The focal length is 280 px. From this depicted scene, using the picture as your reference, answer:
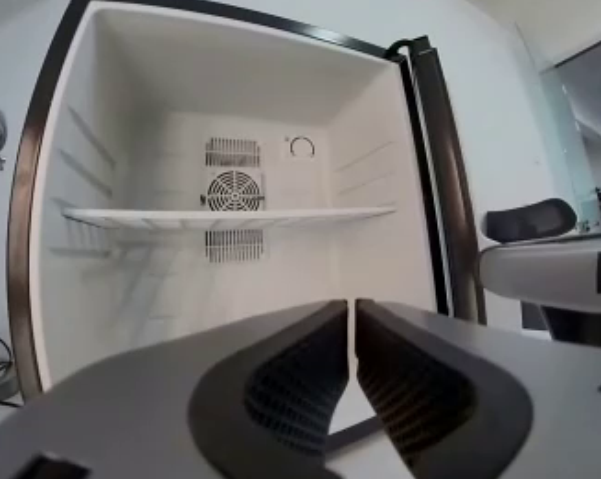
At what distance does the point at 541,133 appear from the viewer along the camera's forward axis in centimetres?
120.3

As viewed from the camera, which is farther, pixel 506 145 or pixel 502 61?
pixel 502 61

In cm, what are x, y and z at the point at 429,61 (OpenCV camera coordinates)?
(16.1, -22.2, 27.6)

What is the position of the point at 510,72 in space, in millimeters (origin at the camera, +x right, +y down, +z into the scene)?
(1244, -943, 1148)

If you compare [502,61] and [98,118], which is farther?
[502,61]

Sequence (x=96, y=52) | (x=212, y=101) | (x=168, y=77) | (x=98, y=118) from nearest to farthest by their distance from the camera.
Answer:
1. (x=96, y=52)
2. (x=98, y=118)
3. (x=168, y=77)
4. (x=212, y=101)

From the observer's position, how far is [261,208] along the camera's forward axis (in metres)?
0.445

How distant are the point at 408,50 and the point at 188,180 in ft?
1.232

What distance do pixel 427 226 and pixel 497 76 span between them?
1445 millimetres

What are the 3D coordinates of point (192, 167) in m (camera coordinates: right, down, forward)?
(-0.171, -0.105, 0.414)

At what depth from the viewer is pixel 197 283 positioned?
16.40 inches

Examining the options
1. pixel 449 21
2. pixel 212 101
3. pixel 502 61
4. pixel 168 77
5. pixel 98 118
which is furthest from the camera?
pixel 502 61

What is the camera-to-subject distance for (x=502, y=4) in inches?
61.15

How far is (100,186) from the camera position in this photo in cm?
30.2

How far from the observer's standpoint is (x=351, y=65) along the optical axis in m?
0.303

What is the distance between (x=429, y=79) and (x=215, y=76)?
27.9cm

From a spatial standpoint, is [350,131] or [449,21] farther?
[449,21]

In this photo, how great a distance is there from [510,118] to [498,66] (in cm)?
36.4

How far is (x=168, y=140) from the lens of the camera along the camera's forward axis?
40.1cm

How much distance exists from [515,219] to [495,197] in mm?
122

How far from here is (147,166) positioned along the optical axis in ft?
1.283

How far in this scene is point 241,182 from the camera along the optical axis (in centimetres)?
43.6

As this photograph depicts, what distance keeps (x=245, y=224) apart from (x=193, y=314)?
0.160 m
